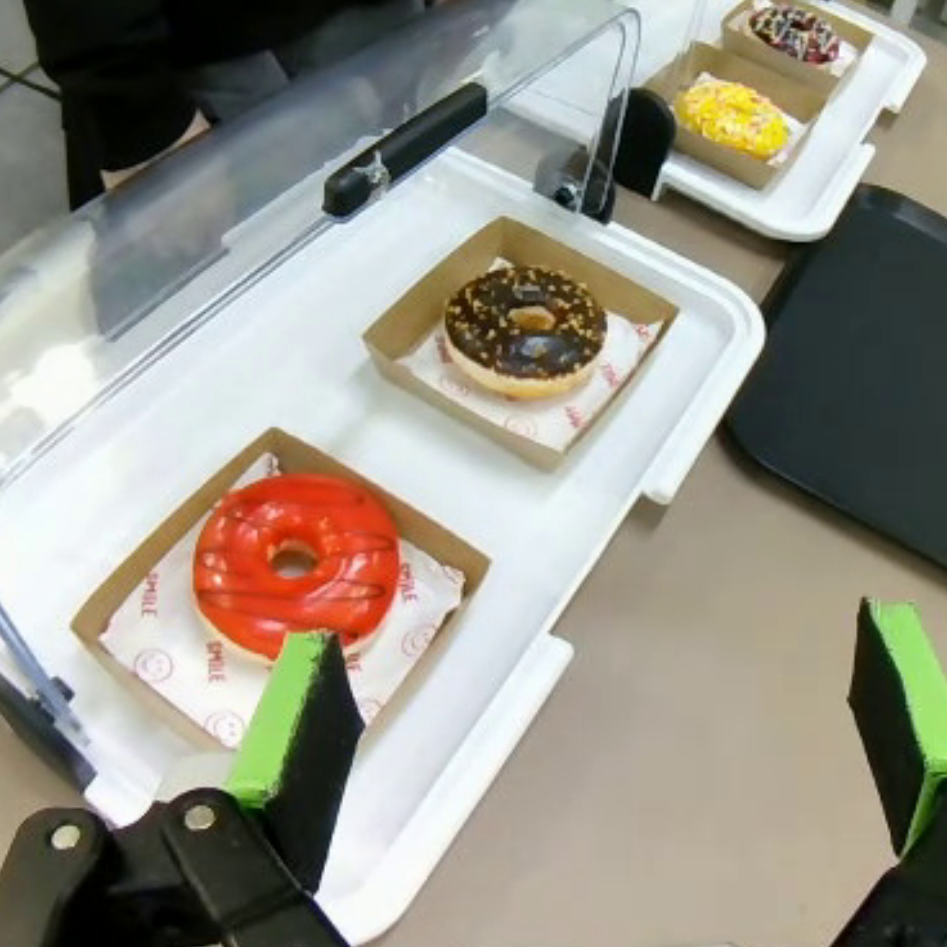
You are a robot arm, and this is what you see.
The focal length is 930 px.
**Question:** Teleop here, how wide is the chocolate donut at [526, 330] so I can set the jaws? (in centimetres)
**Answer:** Approximately 9.3 cm.

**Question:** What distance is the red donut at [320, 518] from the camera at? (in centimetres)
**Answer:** About 40.3 cm.

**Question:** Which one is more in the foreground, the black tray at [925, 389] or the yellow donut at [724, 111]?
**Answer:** The black tray is closer.

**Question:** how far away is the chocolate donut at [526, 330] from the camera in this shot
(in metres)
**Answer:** Its depth is about 0.524 m.

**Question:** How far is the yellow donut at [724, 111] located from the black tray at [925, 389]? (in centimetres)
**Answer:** 28.2 cm or so.

